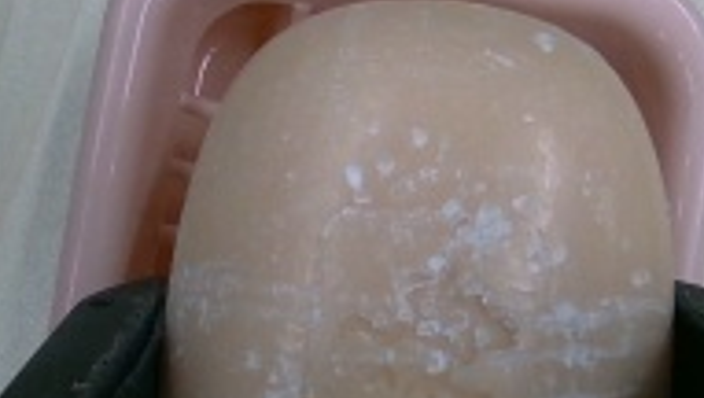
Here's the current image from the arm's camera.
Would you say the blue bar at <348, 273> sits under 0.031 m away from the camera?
I can't see the blue bar here.
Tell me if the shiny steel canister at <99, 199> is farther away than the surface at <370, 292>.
I can't see the shiny steel canister here.
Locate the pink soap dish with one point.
<694, 79>
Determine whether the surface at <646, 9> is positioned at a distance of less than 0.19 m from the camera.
yes
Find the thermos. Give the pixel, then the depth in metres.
I can't find the thermos in this picture.
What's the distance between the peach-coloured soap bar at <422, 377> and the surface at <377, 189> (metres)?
around 0.018 m
